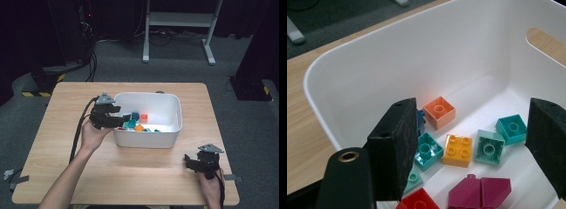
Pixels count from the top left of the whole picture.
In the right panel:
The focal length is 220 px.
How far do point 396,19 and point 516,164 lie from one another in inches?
14.20

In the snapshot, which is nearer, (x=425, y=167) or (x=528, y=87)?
(x=425, y=167)

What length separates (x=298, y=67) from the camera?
0.38 metres

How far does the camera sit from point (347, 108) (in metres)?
0.22

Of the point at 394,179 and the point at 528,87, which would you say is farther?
the point at 528,87

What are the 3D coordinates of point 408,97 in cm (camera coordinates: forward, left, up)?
(27.6, 2.2, 0.9)

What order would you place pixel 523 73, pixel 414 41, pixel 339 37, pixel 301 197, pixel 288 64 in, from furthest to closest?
pixel 339 37
pixel 288 64
pixel 523 73
pixel 414 41
pixel 301 197

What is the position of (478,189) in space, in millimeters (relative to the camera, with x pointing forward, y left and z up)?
(228, -54, -89)

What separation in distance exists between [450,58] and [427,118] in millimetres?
85

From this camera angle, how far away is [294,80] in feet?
1.19

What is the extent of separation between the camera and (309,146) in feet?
0.97

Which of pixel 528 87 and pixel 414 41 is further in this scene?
pixel 528 87

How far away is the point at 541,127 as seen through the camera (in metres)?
0.09

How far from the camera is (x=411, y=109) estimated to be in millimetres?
97

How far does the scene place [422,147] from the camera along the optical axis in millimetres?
264

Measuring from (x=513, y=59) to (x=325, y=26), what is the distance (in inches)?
59.25

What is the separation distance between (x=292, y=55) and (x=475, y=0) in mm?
1376

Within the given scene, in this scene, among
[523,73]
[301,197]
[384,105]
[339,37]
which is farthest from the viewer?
[339,37]

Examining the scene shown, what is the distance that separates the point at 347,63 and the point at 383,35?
39mm

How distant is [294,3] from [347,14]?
0.40 metres

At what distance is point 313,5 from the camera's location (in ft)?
5.46

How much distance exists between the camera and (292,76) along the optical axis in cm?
36.6

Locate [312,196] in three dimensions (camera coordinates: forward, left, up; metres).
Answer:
(0.067, 0.032, -0.026)
